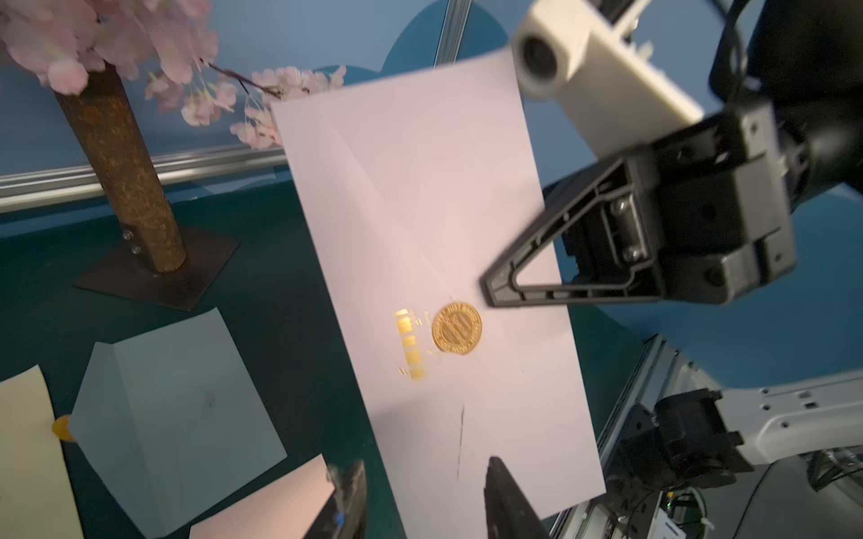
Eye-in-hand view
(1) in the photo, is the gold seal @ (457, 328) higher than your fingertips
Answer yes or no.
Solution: Yes.
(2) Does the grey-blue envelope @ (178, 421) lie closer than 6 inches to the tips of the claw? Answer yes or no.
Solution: No.
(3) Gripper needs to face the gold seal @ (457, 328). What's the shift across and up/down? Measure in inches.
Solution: Right 0.5 inches; up 0.6 inches.
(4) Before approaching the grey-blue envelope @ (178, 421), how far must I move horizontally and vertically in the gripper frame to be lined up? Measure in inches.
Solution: Left 10.4 inches; down 6.7 inches.
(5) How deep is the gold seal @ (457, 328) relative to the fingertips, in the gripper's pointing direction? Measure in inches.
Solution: About 2.0 inches.
